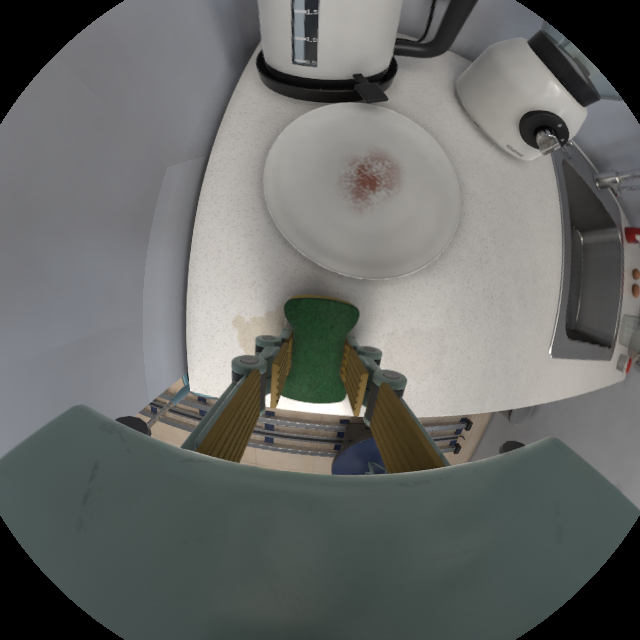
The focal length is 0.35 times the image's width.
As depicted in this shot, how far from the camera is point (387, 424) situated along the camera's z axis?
0.099m

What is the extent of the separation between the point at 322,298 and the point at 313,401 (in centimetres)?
9.6

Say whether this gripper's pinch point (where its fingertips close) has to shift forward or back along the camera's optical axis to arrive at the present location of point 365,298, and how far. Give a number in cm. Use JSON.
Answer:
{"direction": "forward", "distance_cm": 2.1}

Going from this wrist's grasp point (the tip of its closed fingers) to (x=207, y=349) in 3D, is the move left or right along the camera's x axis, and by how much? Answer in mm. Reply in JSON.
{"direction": "left", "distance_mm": 121}

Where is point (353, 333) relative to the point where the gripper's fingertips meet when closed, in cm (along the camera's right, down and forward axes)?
(3.6, -1.8, 2.7)

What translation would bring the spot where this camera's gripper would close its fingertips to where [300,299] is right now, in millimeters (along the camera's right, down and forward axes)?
(-14, -48, -12)

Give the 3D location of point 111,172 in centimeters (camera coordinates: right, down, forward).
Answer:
(-13.6, -9.6, 7.8)

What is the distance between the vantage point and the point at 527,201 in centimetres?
19.4

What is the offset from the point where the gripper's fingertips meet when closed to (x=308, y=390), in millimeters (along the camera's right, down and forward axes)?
(-8, 33, 2)

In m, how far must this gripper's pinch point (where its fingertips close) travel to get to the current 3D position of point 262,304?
0.074

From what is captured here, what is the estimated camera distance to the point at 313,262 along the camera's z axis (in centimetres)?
21.1

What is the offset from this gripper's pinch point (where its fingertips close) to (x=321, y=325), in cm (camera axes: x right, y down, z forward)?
(0.4, -2.7, -0.9)

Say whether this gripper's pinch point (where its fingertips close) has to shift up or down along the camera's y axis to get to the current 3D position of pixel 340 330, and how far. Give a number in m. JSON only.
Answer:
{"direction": "up", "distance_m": 0.022}

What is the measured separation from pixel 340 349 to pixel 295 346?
0.039 meters

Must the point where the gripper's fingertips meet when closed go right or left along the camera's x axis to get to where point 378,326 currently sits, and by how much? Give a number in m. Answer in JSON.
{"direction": "right", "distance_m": 0.062}

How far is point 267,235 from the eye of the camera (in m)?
0.206

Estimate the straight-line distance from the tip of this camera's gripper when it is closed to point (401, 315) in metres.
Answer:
0.096

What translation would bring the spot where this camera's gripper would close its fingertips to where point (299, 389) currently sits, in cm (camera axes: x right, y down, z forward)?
(-1.6, 3.2, 0.2)

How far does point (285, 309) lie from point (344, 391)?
3.65 inches

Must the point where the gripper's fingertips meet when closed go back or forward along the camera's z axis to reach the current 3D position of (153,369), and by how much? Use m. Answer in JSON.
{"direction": "back", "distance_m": 0.029}
